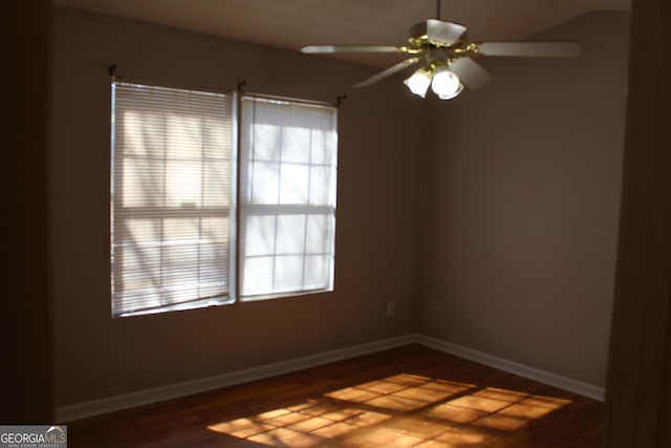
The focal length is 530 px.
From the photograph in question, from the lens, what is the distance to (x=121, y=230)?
10.9 ft

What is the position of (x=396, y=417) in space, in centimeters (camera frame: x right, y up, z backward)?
(40, -124, -340)

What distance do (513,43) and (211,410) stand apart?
2.76 metres

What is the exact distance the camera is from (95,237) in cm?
322

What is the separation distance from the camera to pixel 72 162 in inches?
123

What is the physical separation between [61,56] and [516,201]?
3348mm

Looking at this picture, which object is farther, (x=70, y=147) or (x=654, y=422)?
(x=70, y=147)

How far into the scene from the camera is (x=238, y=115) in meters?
3.75

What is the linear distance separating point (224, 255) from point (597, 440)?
104 inches

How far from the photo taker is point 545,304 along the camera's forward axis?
4.05 metres

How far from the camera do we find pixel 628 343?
0.58 meters

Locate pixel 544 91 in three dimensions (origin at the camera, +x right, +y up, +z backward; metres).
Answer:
(1.59, 1.00, -4.00)

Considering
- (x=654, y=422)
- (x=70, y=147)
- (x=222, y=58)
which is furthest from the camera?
(x=222, y=58)

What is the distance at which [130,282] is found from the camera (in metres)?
3.39

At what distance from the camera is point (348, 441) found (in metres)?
3.04

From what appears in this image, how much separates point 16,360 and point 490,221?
4.31 meters

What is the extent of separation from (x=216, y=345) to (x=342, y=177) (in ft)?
5.48

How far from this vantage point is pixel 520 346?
167 inches

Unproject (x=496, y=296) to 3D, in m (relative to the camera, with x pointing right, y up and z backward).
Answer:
(1.34, -0.60, -4.39)

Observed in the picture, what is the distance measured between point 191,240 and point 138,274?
0.41m

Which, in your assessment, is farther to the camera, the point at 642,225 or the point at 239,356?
the point at 239,356

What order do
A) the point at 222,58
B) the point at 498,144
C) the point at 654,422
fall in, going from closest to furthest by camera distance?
the point at 654,422 < the point at 222,58 < the point at 498,144

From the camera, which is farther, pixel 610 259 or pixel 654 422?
pixel 610 259
